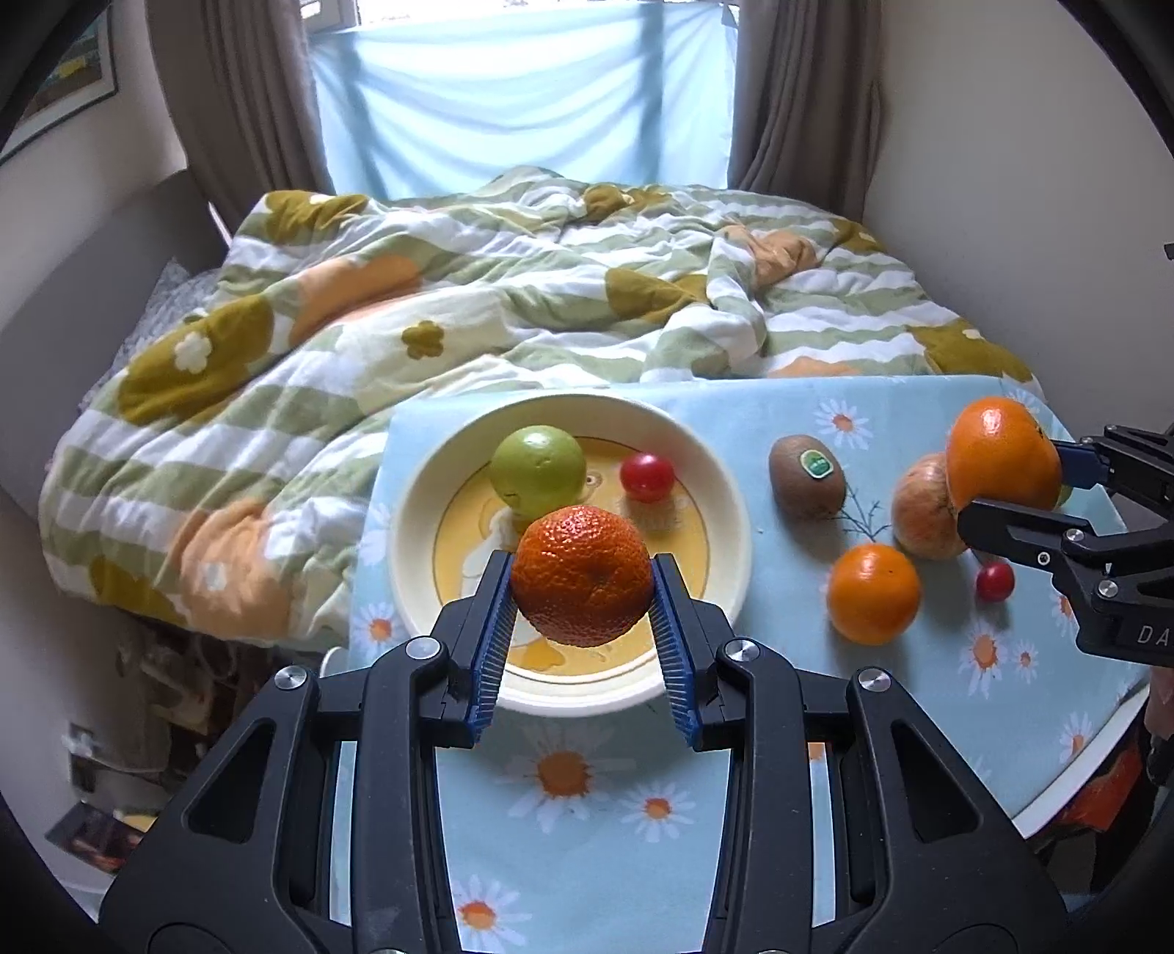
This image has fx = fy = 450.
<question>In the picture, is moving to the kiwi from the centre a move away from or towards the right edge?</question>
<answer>towards</answer>
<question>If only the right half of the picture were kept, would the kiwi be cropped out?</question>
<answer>no</answer>
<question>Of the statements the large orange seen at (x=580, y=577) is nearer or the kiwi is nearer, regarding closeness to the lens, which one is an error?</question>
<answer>the kiwi is nearer</answer>
